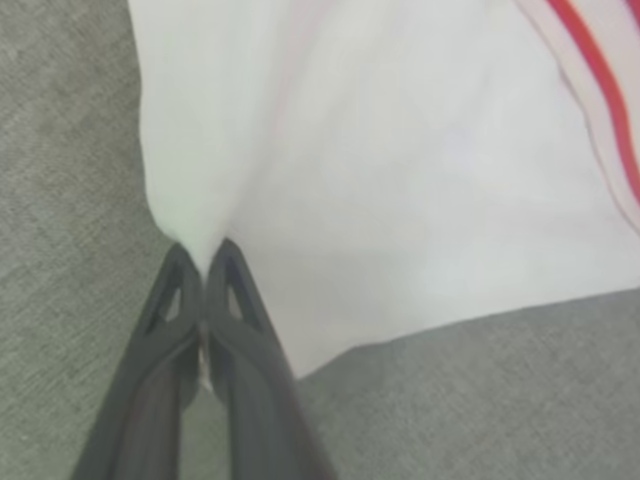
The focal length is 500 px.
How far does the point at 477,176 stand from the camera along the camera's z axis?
12.5 cm

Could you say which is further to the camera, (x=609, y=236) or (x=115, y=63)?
(x=609, y=236)

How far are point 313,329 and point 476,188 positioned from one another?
0.168 feet

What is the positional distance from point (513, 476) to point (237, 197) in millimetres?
101

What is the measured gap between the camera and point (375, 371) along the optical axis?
0.127 meters

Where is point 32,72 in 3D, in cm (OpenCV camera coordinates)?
(-6.7, -4.0, 10.5)

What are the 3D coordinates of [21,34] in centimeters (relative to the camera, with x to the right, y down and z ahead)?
(-7.0, -4.9, 10.5)

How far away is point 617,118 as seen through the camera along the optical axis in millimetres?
133

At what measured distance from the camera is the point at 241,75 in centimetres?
10.6

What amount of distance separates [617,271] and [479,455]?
58 mm

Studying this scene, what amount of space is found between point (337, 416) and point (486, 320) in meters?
0.044

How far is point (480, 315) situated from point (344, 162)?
52 millimetres

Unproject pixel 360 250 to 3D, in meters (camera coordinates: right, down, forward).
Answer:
(0.009, 0.002, 0.121)

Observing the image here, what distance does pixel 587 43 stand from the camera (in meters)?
0.130

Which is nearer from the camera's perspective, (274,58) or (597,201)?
(274,58)

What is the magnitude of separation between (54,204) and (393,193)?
0.262ft

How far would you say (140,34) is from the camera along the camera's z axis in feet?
0.355

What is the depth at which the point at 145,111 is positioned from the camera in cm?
10.8

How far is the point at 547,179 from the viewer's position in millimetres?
131

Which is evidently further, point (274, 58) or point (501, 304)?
point (501, 304)

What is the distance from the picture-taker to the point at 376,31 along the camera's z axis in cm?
11.7
